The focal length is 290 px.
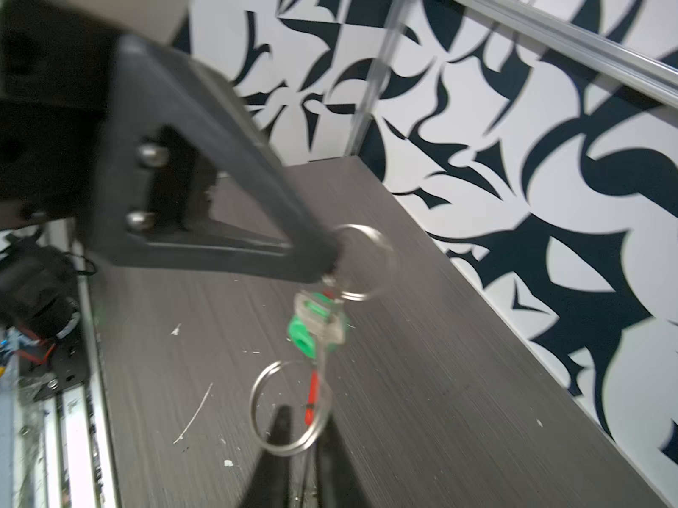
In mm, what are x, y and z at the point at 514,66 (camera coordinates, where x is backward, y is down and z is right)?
(-573, -324, 317)

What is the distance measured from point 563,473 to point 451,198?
1.690 feet

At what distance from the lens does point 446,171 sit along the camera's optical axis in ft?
2.363

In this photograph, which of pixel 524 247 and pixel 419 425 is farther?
pixel 524 247

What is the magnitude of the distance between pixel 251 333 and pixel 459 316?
432 mm

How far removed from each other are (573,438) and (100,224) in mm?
732

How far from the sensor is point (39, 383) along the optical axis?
31.1cm

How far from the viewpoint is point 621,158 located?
50.1 centimetres

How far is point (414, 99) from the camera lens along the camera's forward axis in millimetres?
741

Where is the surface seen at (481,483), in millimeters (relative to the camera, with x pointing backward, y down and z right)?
(-441, 314, 204)

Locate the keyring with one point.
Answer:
[363,262]

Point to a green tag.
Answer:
(302, 336)

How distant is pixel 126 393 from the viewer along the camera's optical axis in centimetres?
34.6

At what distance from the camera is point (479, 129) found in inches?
25.38

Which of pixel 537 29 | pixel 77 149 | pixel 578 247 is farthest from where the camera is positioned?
pixel 578 247

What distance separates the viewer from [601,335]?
0.571 m

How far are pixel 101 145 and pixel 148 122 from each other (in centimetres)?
1.7

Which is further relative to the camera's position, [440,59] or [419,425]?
[440,59]

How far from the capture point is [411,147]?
78.0cm
